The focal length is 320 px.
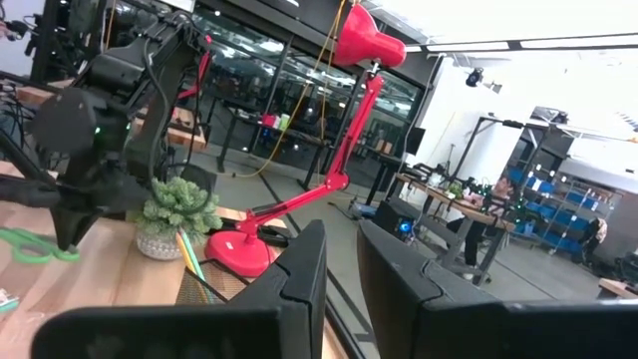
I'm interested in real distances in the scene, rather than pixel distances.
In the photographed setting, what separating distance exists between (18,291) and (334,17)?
5.336 m

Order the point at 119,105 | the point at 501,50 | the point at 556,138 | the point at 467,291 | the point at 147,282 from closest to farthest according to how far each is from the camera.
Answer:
the point at 467,291 < the point at 119,105 < the point at 147,282 < the point at 501,50 < the point at 556,138

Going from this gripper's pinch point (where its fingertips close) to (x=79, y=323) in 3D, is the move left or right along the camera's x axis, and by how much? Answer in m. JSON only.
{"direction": "left", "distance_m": 0.036}

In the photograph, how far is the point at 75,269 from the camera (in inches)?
18.74

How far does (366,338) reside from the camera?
78.58 inches

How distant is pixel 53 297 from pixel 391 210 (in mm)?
3407

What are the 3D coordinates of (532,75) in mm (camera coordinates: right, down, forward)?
(3069, -1449, 4575)

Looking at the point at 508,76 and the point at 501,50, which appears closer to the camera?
the point at 501,50

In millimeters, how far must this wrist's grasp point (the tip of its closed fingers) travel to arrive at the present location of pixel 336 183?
616

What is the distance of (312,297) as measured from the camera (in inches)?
2.35

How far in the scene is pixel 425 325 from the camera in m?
0.060

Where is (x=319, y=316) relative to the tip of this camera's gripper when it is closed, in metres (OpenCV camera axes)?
(-0.010, 0.011, -0.040)

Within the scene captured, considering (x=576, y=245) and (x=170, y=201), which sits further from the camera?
(x=576, y=245)

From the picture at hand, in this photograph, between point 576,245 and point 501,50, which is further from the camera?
point 576,245

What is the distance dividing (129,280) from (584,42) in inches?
129.28

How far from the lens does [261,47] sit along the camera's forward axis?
479.0 cm

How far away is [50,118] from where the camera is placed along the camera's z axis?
360 mm

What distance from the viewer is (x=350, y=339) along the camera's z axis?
0.534m

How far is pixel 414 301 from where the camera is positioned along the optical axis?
0.064 meters

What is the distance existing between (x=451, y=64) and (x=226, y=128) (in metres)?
3.710

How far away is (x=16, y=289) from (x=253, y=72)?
474.8 cm

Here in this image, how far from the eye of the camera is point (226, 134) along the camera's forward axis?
4707mm

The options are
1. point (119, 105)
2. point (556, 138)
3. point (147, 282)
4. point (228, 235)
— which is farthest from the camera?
point (556, 138)

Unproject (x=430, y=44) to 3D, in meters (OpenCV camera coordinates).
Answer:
(1.560, -1.835, 4.465)

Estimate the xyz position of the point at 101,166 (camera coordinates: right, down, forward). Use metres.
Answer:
(-0.273, -0.014, 0.407)

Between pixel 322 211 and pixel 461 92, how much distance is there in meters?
3.033

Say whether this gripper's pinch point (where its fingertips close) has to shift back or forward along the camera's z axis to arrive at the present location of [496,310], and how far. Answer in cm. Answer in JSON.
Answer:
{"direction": "back", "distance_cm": 6.7}
